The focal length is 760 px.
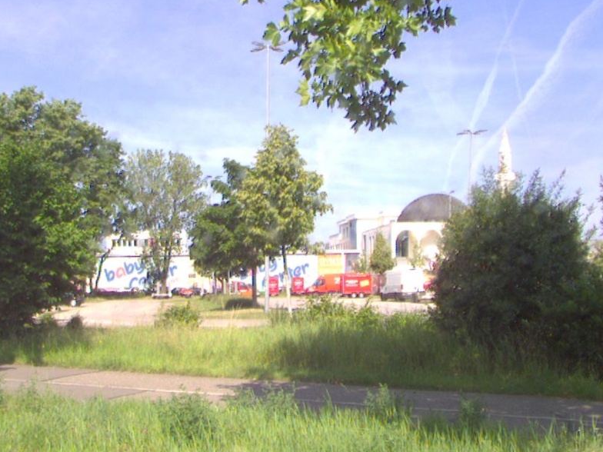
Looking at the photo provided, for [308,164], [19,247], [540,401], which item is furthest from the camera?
[308,164]

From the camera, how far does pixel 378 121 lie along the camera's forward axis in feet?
23.8

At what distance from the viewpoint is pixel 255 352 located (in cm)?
1492

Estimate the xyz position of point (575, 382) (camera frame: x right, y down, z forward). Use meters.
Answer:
(3.99, 2.24, 11.51)

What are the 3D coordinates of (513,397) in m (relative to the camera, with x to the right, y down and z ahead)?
(3.05, 2.42, 11.28)

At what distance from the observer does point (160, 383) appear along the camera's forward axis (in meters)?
12.7

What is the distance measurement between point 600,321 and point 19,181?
13.3 meters

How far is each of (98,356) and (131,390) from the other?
151 inches

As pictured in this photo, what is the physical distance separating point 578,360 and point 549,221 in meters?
2.31

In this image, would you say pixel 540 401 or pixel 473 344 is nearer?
pixel 540 401

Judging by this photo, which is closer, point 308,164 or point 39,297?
point 39,297

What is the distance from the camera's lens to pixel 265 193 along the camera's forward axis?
75.3 feet

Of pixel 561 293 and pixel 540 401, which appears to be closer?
pixel 540 401

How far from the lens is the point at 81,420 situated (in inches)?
295

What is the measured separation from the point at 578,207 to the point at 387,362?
414 cm

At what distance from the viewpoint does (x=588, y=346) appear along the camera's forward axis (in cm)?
1221

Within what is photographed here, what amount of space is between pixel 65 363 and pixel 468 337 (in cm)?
815

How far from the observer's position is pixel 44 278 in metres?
19.7

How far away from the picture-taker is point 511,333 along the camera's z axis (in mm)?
14082

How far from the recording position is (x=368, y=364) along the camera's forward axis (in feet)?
45.3

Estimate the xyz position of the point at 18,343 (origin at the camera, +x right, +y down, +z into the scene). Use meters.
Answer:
(-6.92, 2.75, 17.68)

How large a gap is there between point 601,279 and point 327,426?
8137 millimetres

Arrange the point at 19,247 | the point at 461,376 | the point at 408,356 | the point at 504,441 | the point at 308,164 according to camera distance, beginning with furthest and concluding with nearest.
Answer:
the point at 308,164 > the point at 19,247 > the point at 408,356 > the point at 461,376 > the point at 504,441
